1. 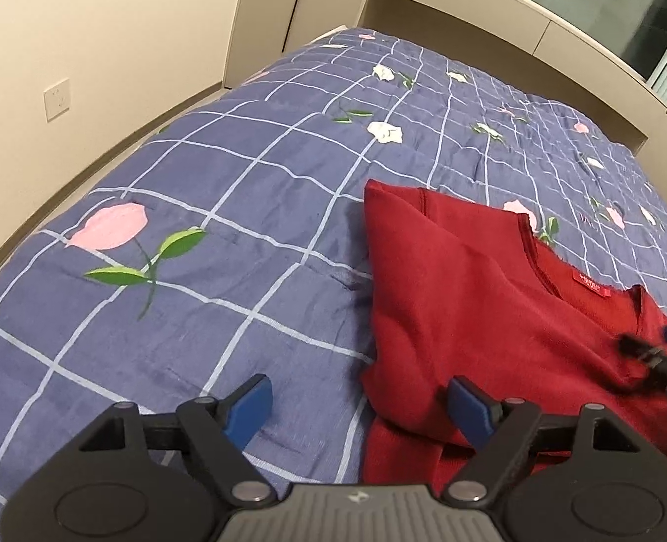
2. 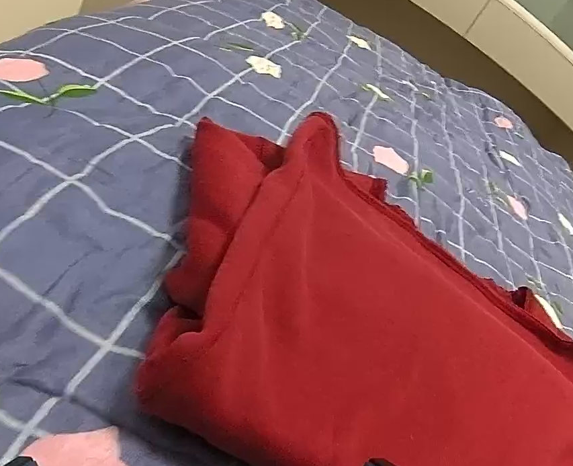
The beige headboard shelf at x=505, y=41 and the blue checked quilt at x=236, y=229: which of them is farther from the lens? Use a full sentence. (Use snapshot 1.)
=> Of the beige headboard shelf at x=505, y=41 and the blue checked quilt at x=236, y=229, the one with the larger depth is the beige headboard shelf.
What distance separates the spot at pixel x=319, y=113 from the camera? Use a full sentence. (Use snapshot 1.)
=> The camera's distance to the spot at pixel x=319, y=113 comes out to 365mm.
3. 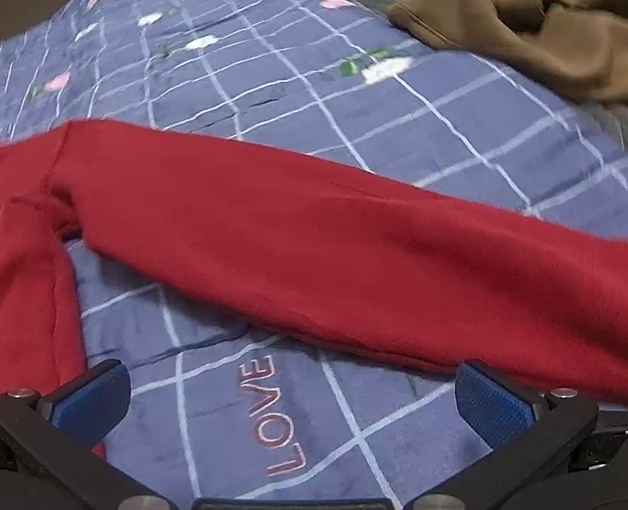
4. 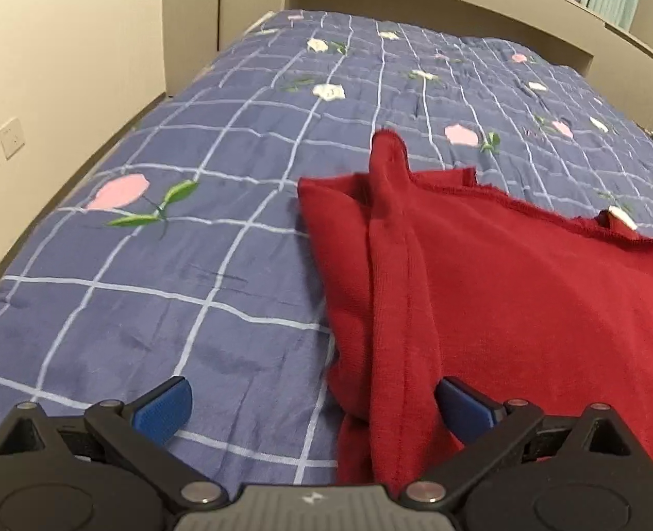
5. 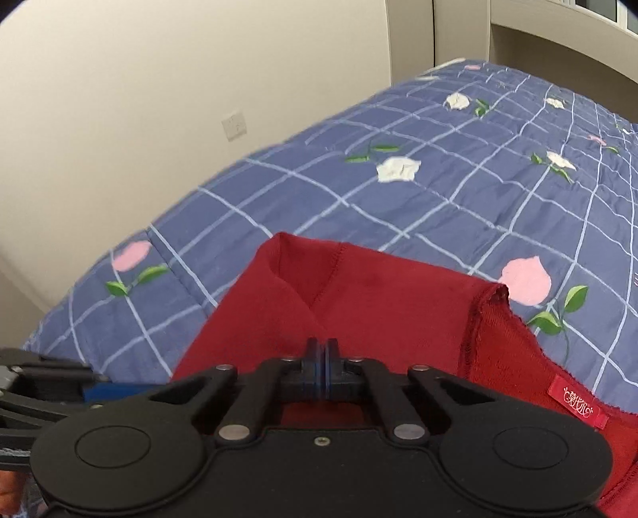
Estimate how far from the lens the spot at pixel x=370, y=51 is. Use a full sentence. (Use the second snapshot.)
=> The estimated depth of the spot at pixel x=370, y=51 from the camera is 942mm.
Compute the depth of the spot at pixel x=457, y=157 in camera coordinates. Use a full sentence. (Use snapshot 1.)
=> Seen from the camera, the spot at pixel x=457, y=157 lies at a depth of 394mm.
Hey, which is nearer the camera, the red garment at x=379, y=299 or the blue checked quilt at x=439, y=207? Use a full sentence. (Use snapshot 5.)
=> Of the red garment at x=379, y=299 and the blue checked quilt at x=439, y=207, the lower depth value goes to the red garment.
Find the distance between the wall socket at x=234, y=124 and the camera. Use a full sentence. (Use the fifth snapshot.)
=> From the lens, the wall socket at x=234, y=124 is about 995mm away.
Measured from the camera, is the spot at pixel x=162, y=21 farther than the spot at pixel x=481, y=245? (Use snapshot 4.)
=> yep
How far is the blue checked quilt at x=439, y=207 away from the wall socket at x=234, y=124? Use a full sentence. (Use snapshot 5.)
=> The segment joining the blue checked quilt at x=439, y=207 and the wall socket at x=234, y=124 has a length of 1003mm.
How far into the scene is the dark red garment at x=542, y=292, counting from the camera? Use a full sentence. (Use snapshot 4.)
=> The camera sees the dark red garment at x=542, y=292 at a depth of 204mm.
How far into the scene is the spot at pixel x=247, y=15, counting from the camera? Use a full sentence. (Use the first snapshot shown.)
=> Relative to the camera, the spot at pixel x=247, y=15 sits at a depth of 1316mm.
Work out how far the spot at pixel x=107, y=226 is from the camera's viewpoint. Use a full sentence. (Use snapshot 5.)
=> The distance between the lens and the spot at pixel x=107, y=226 is 850mm.
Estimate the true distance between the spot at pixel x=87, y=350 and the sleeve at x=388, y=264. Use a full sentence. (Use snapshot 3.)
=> Measured in 3D, the distance from the spot at pixel x=87, y=350 to the sleeve at x=388, y=264 is 160mm.
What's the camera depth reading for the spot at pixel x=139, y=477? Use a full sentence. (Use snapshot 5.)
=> Looking through the camera, the spot at pixel x=139, y=477 is about 36mm away.
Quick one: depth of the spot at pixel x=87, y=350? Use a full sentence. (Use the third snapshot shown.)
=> The camera sees the spot at pixel x=87, y=350 at a depth of 242mm.
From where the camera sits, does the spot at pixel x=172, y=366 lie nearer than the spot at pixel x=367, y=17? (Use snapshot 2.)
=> yep
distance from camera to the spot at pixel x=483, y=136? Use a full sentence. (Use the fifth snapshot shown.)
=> The spot at pixel x=483, y=136 has a depth from the camera of 319mm.
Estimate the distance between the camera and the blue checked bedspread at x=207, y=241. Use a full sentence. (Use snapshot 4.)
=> The picture puts the blue checked bedspread at x=207, y=241 at a depth of 227mm.
